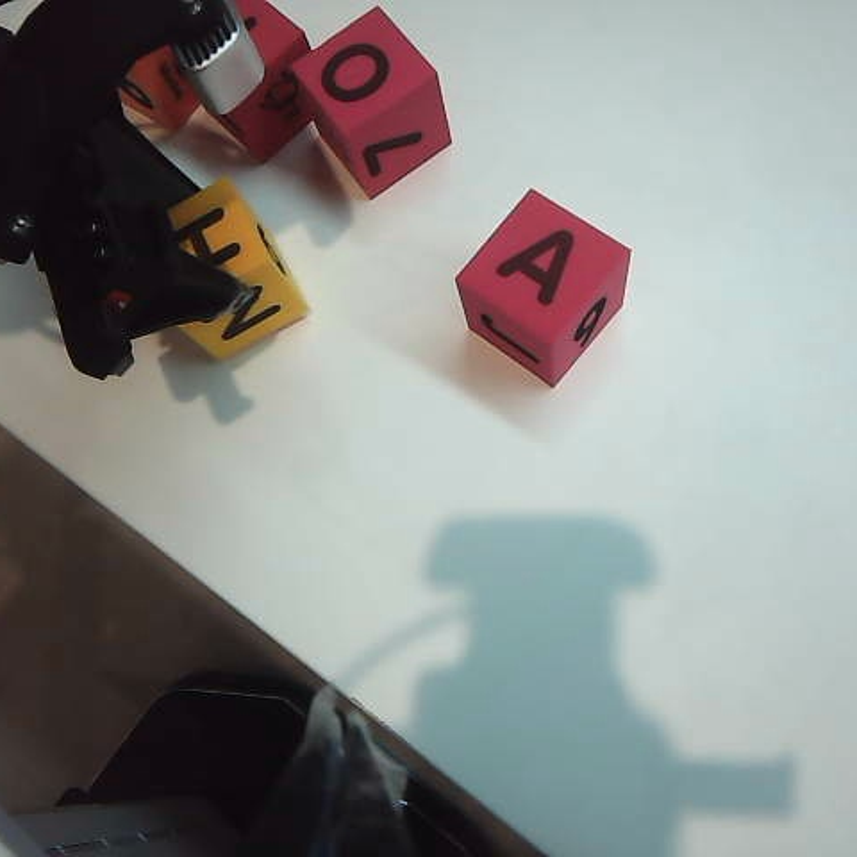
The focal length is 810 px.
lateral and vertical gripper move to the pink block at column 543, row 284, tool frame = Right 5.4 centimeters and down 3.9 centimeters
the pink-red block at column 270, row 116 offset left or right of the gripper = Left 7.1 centimeters
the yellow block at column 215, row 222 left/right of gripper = Left
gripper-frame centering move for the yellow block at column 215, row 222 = Left 8.4 centimeters and down 2.7 centimeters
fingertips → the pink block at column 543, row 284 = 25.2 centimeters
